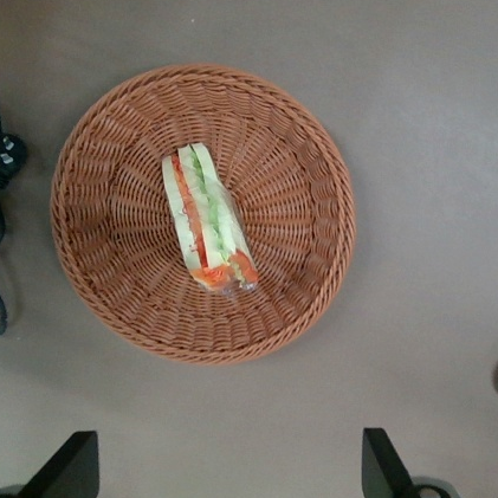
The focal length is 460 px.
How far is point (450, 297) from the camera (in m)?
0.52
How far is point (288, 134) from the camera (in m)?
0.45
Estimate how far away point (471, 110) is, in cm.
47.1
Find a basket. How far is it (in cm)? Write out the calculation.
Pixel: (280, 165)
Edges: (52, 214), (353, 214)
Size in the image = 353 - 52 = 301 px
Physical size ~ 28.7 cm
Distance = focal length * physical size / size in the image = 460 * 28.7 / 301 = 43.9 cm
